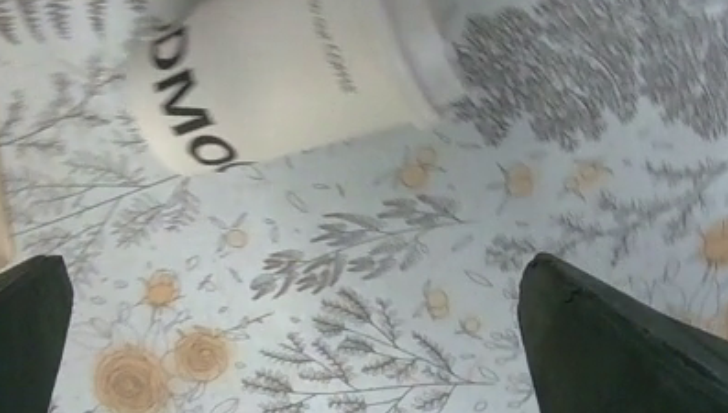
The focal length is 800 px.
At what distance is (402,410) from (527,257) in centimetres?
9.7

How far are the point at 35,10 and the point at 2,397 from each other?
292 millimetres

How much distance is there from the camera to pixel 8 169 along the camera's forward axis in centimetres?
38.0

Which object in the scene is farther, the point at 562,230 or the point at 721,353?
the point at 562,230

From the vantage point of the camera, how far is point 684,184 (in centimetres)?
36.2

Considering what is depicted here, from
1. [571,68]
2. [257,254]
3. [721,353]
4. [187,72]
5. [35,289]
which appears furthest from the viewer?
[257,254]

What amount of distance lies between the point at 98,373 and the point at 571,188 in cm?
25.1

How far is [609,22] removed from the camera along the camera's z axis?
1.142ft

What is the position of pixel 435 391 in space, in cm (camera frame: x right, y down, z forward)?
(3.3, 8.9, 39.3)

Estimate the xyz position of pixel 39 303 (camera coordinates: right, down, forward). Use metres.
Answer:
(-0.056, 0.017, 0.133)

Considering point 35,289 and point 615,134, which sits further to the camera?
point 615,134

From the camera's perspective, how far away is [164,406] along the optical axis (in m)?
0.404

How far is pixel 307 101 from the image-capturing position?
288mm

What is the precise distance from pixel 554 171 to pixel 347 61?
132 mm

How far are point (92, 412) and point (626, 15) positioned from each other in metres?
0.323

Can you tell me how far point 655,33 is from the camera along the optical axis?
34.8cm

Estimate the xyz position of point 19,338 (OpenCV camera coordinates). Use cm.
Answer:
(-5.5, 2.1, 12.2)

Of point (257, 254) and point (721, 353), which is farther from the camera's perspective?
point (257, 254)

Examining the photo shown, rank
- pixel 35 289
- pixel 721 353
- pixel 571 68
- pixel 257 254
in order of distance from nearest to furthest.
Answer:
pixel 721 353
pixel 35 289
pixel 571 68
pixel 257 254

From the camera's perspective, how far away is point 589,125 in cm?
35.9

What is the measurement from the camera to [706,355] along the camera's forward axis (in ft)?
0.341

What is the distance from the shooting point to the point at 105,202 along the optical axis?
38.1 centimetres

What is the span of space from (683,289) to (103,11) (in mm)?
295
